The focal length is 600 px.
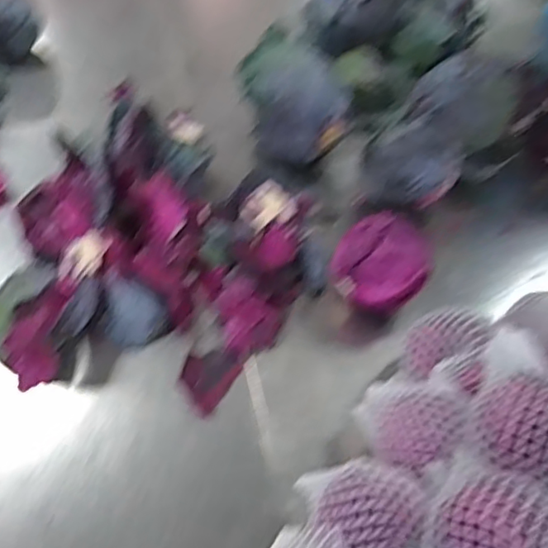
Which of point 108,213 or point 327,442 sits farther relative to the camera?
point 108,213

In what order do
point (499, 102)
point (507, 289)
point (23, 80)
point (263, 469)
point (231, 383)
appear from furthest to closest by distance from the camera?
1. point (23, 80)
2. point (499, 102)
3. point (507, 289)
4. point (231, 383)
5. point (263, 469)

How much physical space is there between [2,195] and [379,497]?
2.276ft

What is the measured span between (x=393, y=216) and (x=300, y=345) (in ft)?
0.665

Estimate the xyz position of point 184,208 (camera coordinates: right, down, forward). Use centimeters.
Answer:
(-12.5, -9.0, 84.4)

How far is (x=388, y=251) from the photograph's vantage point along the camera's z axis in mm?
764

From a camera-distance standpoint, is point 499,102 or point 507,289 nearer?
point 507,289

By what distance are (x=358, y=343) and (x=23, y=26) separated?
0.822 m

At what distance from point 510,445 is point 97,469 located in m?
0.424

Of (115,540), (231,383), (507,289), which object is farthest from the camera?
(507,289)

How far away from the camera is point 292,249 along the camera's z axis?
34.19 inches

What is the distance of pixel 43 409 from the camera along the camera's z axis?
0.689 m

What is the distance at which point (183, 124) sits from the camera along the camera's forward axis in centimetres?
100.3

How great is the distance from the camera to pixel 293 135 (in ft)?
3.014

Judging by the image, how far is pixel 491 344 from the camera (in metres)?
0.645

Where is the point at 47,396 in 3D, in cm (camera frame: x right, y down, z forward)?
(-27.3, 14.7, 70.0)

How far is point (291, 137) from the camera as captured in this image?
3.025ft

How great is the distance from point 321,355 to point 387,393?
14.0 centimetres

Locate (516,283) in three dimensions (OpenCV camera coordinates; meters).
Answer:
(0.334, 0.016, 0.871)

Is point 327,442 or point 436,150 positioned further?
point 436,150

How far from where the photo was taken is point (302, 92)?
35.40 inches

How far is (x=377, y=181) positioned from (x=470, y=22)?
54.0 centimetres

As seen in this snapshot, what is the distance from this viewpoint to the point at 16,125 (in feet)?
3.374
